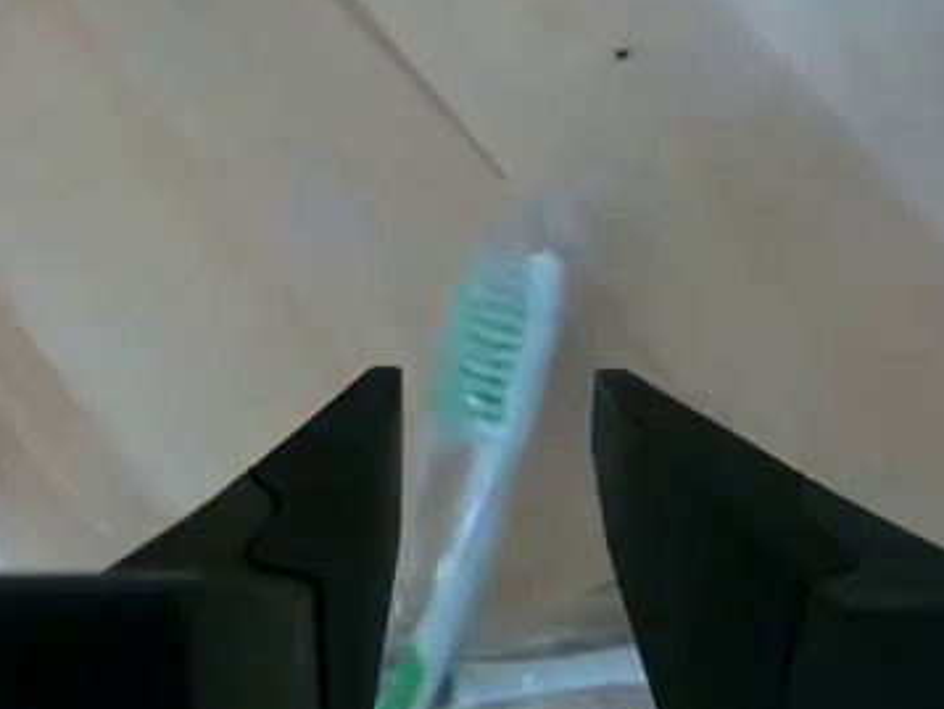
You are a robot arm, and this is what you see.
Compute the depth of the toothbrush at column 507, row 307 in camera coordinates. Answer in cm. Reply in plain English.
Somewhere near 14 centimeters.
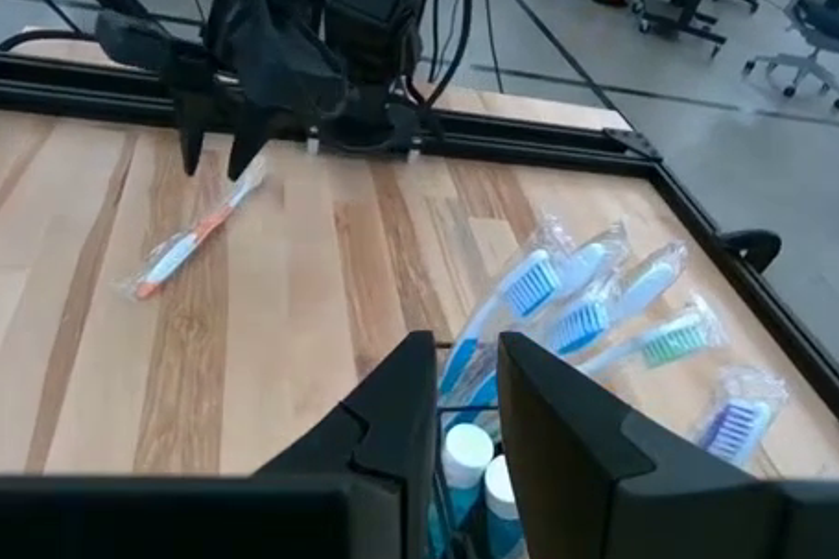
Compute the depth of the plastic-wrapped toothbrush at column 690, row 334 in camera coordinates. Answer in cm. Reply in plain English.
Somewhere near 27 centimeters.
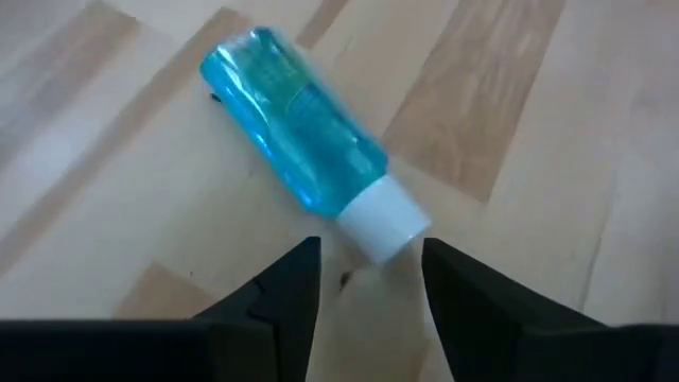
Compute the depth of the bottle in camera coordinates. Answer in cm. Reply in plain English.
Somewhere near 11 centimeters.
